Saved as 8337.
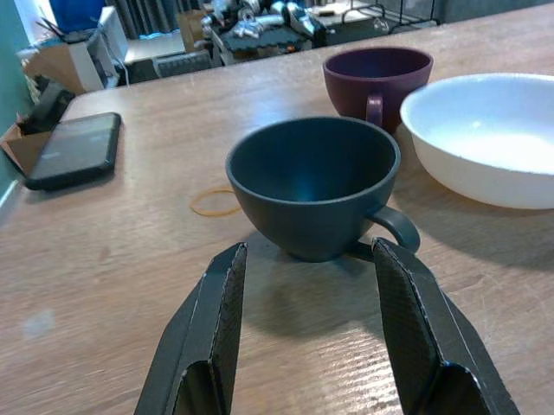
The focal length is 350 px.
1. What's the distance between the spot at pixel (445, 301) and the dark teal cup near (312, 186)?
173mm
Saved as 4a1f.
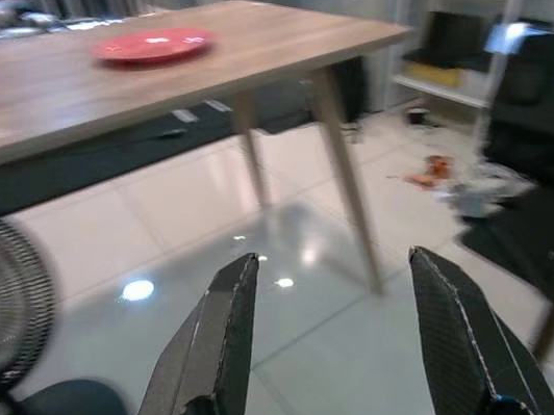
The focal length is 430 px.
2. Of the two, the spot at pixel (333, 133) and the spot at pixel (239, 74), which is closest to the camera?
the spot at pixel (239, 74)
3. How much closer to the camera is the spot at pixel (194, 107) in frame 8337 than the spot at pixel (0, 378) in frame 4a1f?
142mm
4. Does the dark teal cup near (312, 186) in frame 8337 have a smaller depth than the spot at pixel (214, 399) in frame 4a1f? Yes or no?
no
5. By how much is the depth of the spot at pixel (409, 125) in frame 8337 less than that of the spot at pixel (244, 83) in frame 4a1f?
344mm
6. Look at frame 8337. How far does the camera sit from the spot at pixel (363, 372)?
162mm
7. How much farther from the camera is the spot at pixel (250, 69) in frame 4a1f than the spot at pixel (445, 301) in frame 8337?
536mm
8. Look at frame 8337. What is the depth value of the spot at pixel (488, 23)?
615mm
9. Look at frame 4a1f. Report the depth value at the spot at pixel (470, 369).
71mm
